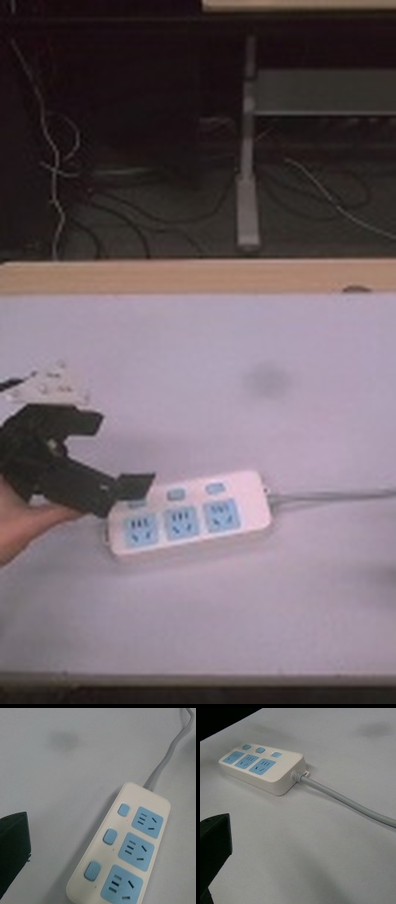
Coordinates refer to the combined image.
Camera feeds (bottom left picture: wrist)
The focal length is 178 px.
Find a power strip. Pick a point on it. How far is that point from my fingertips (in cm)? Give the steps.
Where the fingertips would meet: pixel (114, 817), depth ≈ 11.4 cm
Power strip: pixel (122, 851), depth ≈ 19.3 cm
Ahead = object depth - fingertip depth = 19.3 - 11.4 = 7.9 cm
Right of the fingertips ≈ 1.6 cm
Down from the fingertips ≈ 4.2 cm
Total distance = √(ahead² + right² + down²) = √(7.9² + 1.6² + 4.2²) = 9.1 cm
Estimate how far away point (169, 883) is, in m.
0.212
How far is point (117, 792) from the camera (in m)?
0.273
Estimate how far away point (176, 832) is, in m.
0.253
